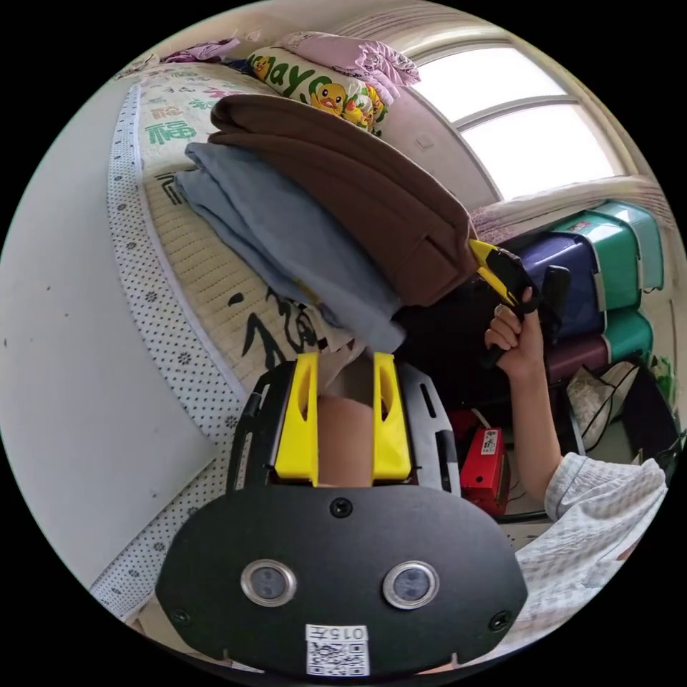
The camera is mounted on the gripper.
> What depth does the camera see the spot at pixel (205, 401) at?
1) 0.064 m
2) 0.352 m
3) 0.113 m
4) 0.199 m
3
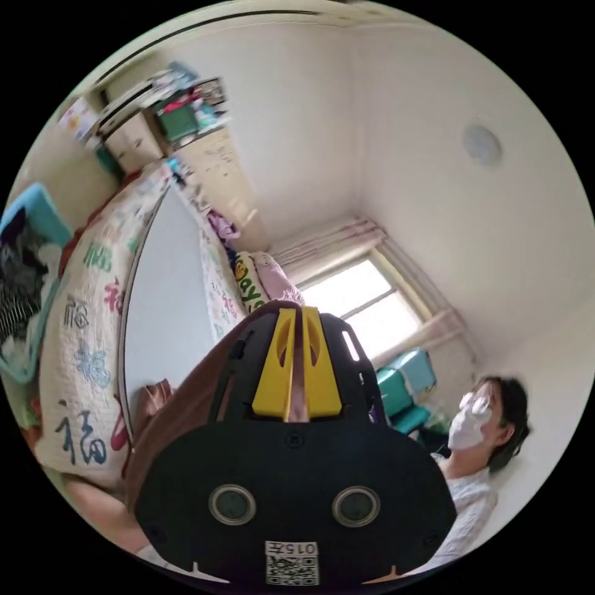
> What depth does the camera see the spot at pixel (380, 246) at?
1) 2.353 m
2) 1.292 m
1
